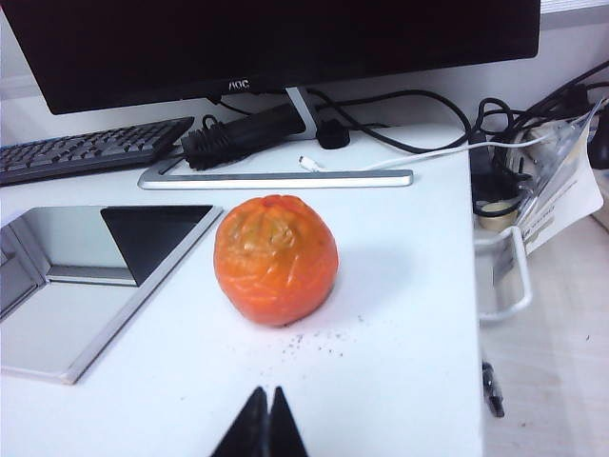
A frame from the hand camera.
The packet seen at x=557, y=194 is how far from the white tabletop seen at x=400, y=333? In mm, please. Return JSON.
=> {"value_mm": 171}
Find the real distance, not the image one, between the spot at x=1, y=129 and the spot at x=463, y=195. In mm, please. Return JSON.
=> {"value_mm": 855}
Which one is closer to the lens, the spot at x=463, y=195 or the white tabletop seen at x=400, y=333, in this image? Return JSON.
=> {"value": "white tabletop seen at x=400, y=333"}
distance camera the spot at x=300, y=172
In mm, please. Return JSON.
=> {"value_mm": 436}
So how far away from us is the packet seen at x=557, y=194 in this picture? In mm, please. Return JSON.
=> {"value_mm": 316}
